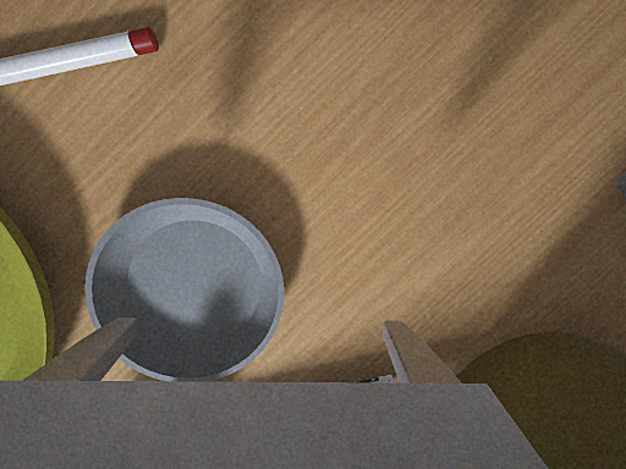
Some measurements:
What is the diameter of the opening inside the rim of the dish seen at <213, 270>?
4 inches
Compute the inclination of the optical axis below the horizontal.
79 deg
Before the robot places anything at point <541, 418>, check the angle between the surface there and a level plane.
88 deg
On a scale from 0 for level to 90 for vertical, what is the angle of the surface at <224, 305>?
0 deg
